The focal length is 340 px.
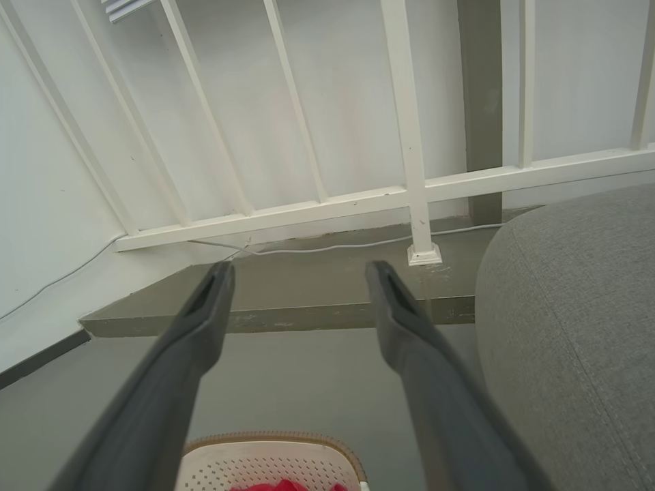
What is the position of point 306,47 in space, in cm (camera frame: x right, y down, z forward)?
(-5.3, -49.2, 82.1)

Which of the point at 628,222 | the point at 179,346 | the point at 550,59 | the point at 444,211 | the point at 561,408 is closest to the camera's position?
the point at 179,346

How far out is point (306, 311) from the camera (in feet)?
2.492

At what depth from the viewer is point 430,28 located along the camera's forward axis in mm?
778

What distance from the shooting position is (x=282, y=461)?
0.454 metres

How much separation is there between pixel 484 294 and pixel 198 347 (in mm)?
431

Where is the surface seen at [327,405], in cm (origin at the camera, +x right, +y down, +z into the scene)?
(-0.1, 29.3, 61.4)

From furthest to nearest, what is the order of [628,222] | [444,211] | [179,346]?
[444,211], [628,222], [179,346]

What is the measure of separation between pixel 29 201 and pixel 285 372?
0.780m

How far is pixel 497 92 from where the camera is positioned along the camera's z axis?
2.524 feet

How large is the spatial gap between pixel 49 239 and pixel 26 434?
19.09 inches

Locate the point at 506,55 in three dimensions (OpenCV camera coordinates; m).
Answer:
(0.378, -0.403, 0.739)

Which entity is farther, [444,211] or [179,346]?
[444,211]

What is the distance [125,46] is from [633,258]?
44.50 inches

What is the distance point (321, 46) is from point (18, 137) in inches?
30.45

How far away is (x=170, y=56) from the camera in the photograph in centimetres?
86.6

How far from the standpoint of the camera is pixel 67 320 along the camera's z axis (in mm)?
910

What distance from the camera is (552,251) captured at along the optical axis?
0.346m

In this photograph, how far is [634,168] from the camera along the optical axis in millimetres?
629

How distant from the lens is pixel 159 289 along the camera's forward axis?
3.234 feet

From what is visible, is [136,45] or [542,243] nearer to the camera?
[542,243]

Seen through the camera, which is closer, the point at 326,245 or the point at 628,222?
the point at 628,222

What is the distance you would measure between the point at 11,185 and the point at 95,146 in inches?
8.78
